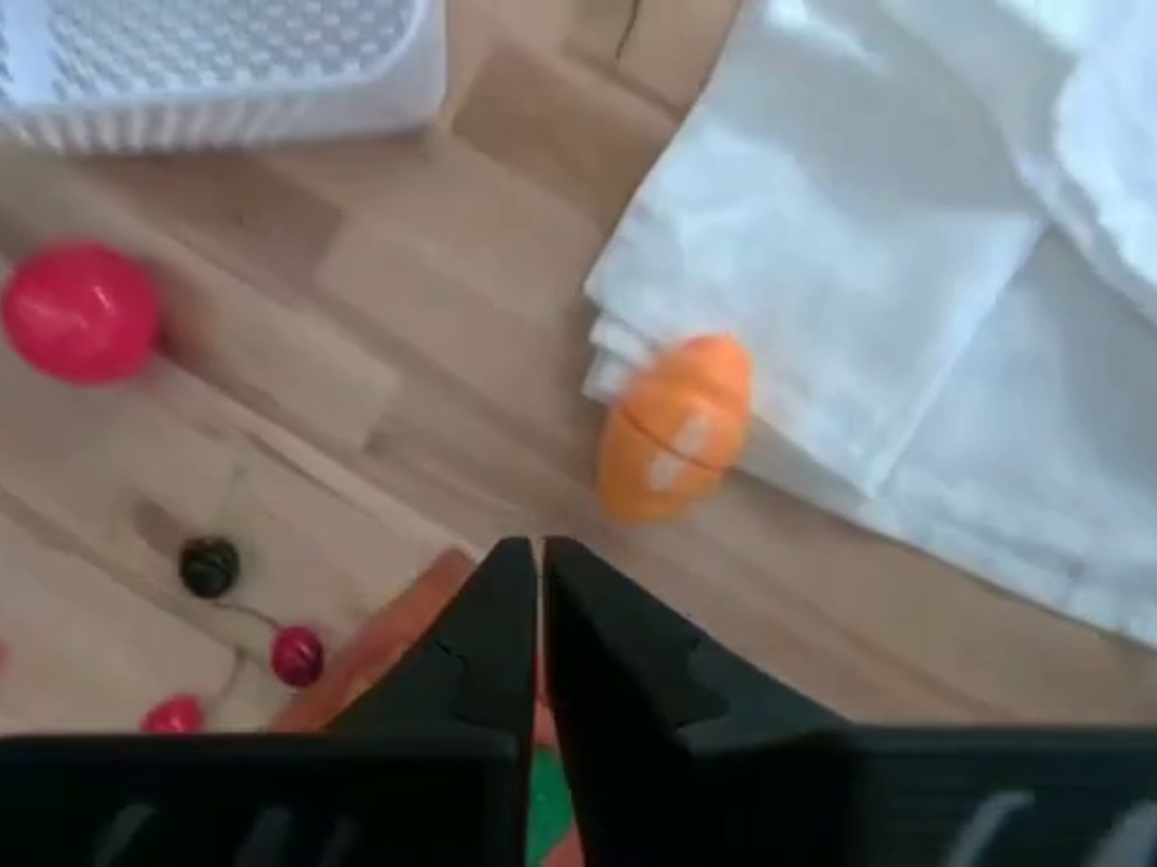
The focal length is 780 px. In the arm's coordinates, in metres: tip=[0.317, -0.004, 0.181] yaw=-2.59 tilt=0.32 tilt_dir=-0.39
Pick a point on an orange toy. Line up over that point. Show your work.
Orange toy: at (678, 422)
Going straight down, the gripper lands at: (597, 431)
Error right in the image ≈ 0.028 m
Error up in the image ≈ 0.007 m
Image right, in the arm's axes = (cos(yaw), sin(yaw)) = (cos(-2.59), sin(-2.59)) = (-0.852, -0.524)
Image up, in the arm's axes = (-sin(yaw), cos(yaw)) = (0.524, -0.852)
Move = error right × image right + error up × image up = 0.028 × (-0.852, -0.524) + 0.007 × (0.524, -0.852) = (-0.020, -0.021) m
New position = tip + move = (0.317, -0.004) + (-0.020, -0.021) = (0.297, -0.025) m
Distance to move = √((-0.020)² + (-0.021)²) = 0.029 m
Lined up already (within 0.02 m)? 0.029 ≥ 0.02, so no
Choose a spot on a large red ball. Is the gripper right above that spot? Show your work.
Large red ball: at (78, 299)
Going straight down, the gripper lands at: (597, 431)
Error right in the image ≈ -0.183 m
Error up in the image ≈ 0.049 m
Image right, in the arm's axes = (cos(yaw), sin(yaw)) = (cos(-2.59), sin(-2.59)) = (-0.852, -0.524)
Image up, in the arm's axes = (-sin(yaw), cos(yaw)) = (0.524, -0.852)
Move = error right × image right + error up × image up = -0.183 × (-0.852, -0.524) + 0.049 × (0.524, -0.852) = (0.182, 0.054) m
New position = tip + move = (0.317, -0.004) + (0.182, 0.054) = (0.499, 0.050) m
Distance to move = √(0.182² + 0.054²) = 0.190 m
Lined up (within 0.02 m)? 0.190 ≥ 0.02, so no
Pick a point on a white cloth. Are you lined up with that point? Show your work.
White cloth: at (994, 417)
Going straight down, the gripper lands at: (597, 431)
Error right in the image ≈ 0.138 m
Error up in the image ≈ 0.008 m
Image right, in the arm's axes = (cos(yaw), sin(yaw)) = (cos(-2.59), sin(-2.59)) = (-0.852, -0.524)
Image up, in the arm's axes = (-sin(yaw), cos(yaw)) = (0.524, -0.852)
Move = error right × image right + error up × image up = 0.138 × (-0.852, -0.524) + 0.008 × (0.524, -0.852) = (-0.113, -0.079) m
New position = tip + move = (0.317, -0.004) + (-0.113, -0.079) = (0.204, -0.083) m
Distance to move = √((-0.113)² + (-0.079)²) = 0.138 m
Lined up (within 0.02 m)? 0.138 ≥ 0.02, so no
